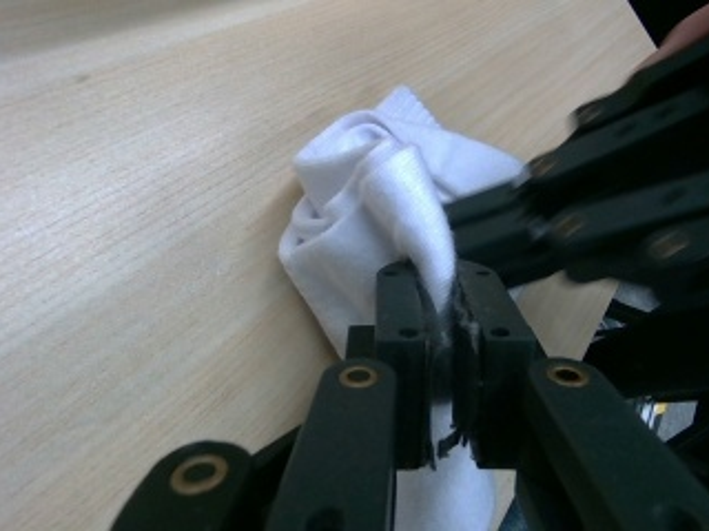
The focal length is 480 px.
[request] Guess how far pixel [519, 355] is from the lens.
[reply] roughly 7.1 cm
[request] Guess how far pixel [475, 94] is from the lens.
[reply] roughly 22.8 cm
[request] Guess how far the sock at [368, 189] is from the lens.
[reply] roughly 10.1 cm
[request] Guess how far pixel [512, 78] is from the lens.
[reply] roughly 25.0 cm
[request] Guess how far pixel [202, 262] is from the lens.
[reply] roughly 14.0 cm
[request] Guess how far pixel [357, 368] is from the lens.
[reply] roughly 6.9 cm
